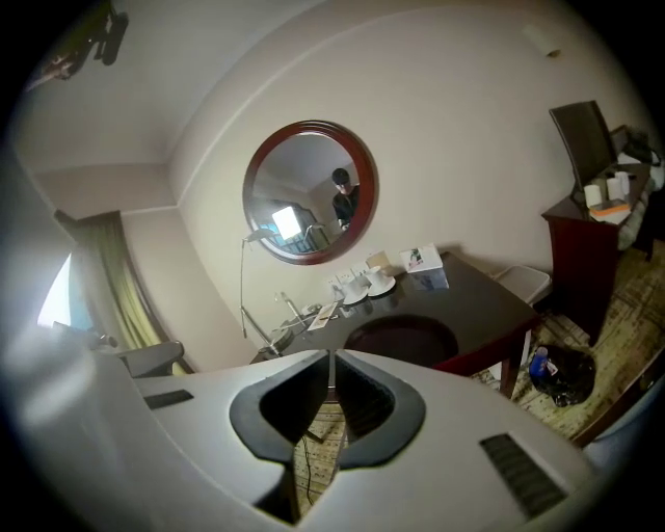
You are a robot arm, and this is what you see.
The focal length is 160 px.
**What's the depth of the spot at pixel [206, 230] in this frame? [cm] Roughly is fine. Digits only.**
109

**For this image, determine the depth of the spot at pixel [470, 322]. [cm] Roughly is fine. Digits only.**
29

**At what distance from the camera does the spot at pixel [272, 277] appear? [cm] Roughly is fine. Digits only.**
102

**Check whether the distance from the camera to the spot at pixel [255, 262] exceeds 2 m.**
no

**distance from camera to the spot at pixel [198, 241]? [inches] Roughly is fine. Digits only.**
46

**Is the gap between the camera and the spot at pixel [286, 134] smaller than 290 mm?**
no

